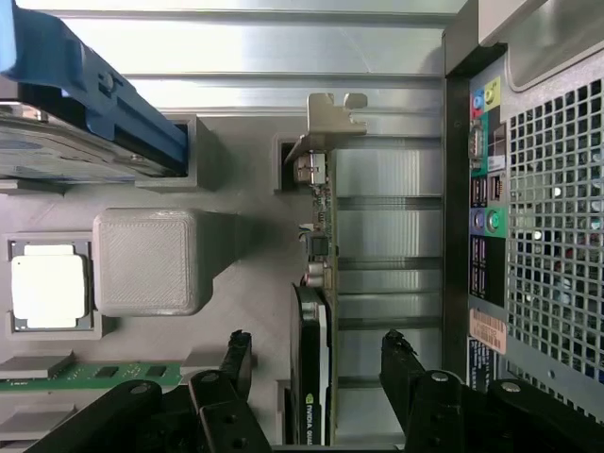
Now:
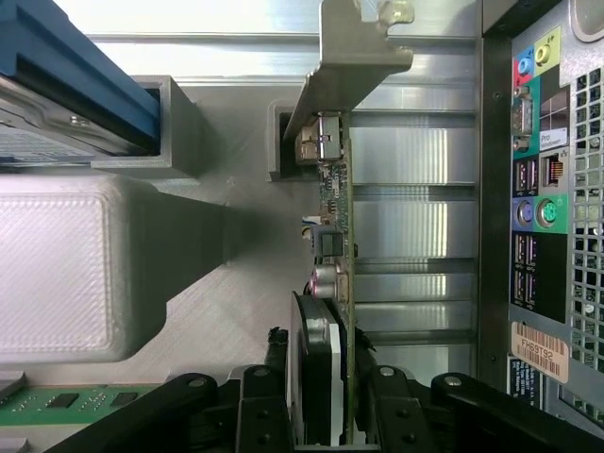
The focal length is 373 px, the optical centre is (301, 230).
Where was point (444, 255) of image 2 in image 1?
[417, 254]
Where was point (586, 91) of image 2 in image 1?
[516, 128]
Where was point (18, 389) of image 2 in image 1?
[69, 363]
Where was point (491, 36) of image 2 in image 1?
[452, 77]
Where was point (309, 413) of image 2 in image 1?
[302, 370]
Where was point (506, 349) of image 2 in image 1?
[466, 331]
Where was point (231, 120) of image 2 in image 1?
[241, 144]
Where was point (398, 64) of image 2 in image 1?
[360, 132]
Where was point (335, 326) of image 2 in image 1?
[322, 306]
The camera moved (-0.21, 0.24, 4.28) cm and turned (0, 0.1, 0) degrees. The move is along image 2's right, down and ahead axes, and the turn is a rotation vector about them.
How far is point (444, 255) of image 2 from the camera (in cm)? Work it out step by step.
Match in image 1: (417, 254)
Lens distortion: small
Without the rotation = (417, 254) rotated by (0, -0.1, 0) degrees = (416, 254)
Parallax in x = 416 - 444 = -28 px
Pixels from centre = 416 - 301 = 115 px
Depth = (focal length * move right - pixels from centre * move ahead) / parallax = (373 * (-0.21) - 115 * 4.28) / (-28) = (-78.33 - 492.2) / (-28) = -570.53 / (-28) = 20.4 cm
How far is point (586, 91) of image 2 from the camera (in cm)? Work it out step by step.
Match in image 1: (516, 128)
Lens distortion: small
Without the rotation = (516, 128) rotated by (0, -0.1, 0) degrees = (515, 128)
Parallax in x = 515 - 586 = -71 px
Pixels from centre = 515 - 301 = 214 px
Depth = (focal length * move right - pixels from centre * move ahead) / parallax = (373 * (-0.21) - 214 * 4.28) / (-71) = (-78.33 - 915.92) / (-71) = -994.25 / (-71) = 14.0 cm
